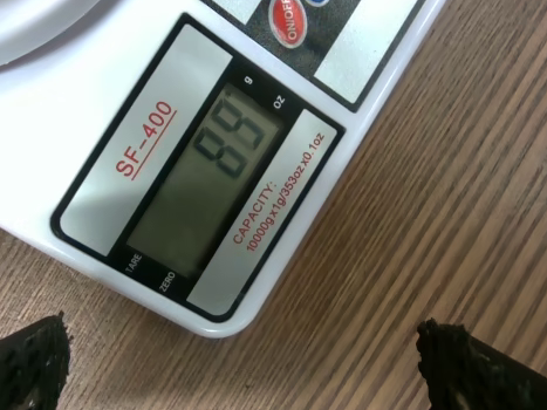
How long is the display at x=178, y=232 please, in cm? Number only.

5.1

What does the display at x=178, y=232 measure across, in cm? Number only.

2.0

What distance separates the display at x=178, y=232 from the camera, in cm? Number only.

10.4

